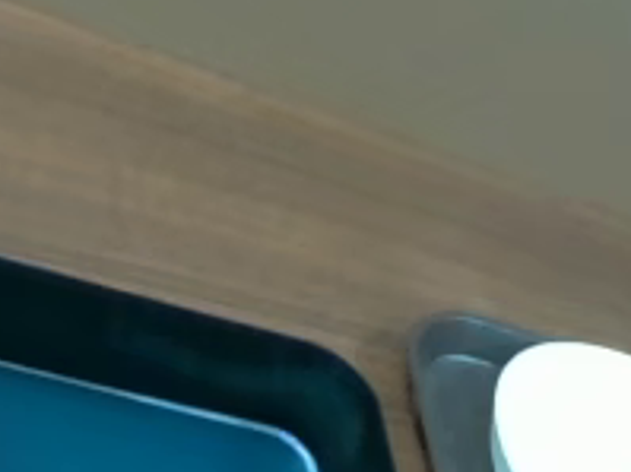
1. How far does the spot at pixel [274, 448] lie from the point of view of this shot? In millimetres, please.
366 millimeters
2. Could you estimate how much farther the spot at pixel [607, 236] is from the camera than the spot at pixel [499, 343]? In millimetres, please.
191 millimeters
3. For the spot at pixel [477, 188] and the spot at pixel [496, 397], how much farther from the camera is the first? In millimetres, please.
228 millimeters
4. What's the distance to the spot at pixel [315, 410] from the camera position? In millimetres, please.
363 millimeters
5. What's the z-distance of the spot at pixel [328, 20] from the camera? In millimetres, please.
614 millimeters
